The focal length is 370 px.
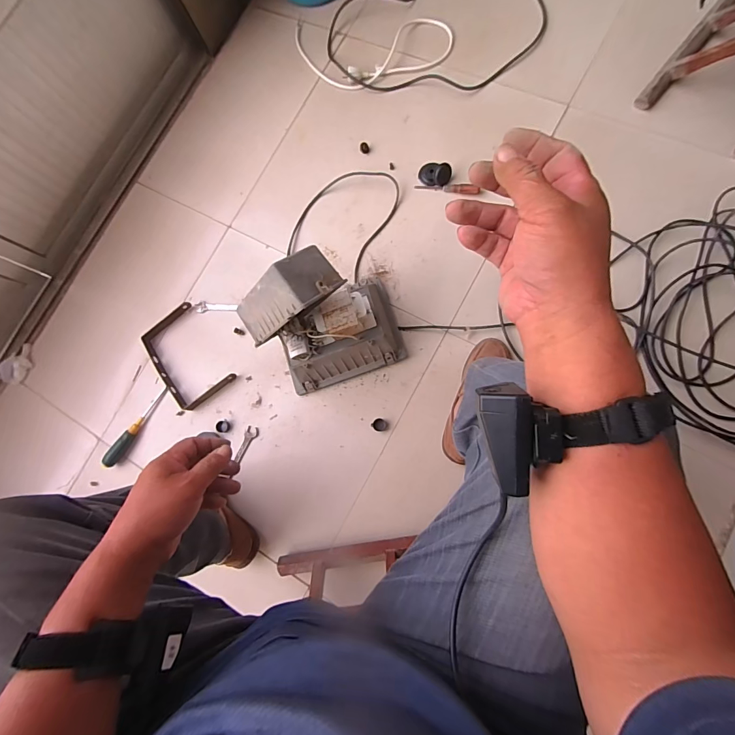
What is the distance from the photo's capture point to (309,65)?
35.96 inches

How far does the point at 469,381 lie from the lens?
0.64m

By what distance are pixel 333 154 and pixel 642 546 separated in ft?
3.10

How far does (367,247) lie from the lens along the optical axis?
2.776ft

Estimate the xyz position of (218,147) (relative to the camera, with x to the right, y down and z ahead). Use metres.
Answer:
(-0.370, -0.547, 0.922)

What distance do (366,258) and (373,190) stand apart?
159 mm

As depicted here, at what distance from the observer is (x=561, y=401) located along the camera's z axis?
0.24 meters

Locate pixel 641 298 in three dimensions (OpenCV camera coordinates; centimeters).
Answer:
(53.4, -13.4, 72.2)

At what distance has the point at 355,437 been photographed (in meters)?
0.80

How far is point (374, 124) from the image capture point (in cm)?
87.9

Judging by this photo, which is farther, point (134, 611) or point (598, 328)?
point (134, 611)

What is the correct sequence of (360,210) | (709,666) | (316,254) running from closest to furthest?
(709,666), (316,254), (360,210)

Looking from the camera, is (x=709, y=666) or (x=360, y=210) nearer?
(x=709, y=666)

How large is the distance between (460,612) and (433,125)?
3.112 ft

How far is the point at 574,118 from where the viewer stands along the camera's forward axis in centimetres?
82.0

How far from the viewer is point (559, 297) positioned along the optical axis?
22.7 cm

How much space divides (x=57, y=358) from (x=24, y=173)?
41.7 centimetres

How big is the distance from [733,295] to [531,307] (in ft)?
2.47

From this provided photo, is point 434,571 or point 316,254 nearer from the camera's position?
point 434,571

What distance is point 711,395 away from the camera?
2.250ft

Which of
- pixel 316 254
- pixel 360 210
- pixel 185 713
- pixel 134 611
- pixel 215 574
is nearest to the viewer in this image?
pixel 185 713

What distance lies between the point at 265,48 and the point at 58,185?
2.000 ft

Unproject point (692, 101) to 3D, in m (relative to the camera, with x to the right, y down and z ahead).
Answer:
(0.681, -0.558, 0.777)
